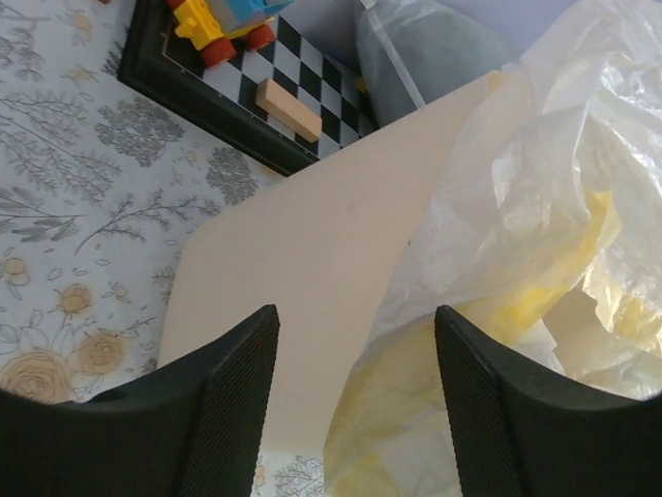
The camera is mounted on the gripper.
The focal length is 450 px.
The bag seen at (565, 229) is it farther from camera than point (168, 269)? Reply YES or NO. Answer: NO
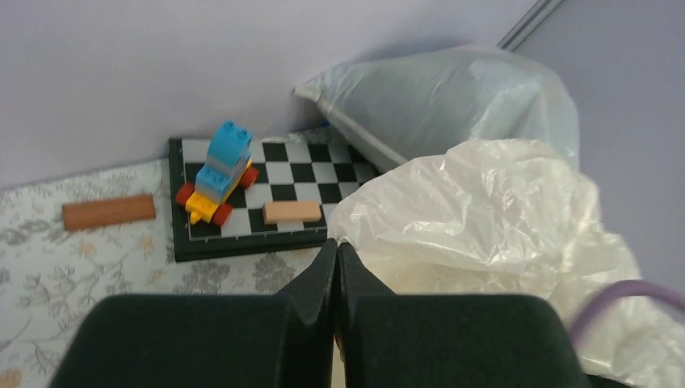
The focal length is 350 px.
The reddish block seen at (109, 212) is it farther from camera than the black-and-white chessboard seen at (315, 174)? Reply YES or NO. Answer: NO
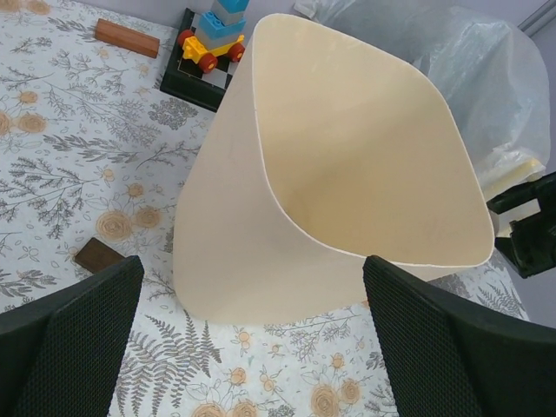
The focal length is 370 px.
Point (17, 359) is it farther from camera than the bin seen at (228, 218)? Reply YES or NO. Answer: NO
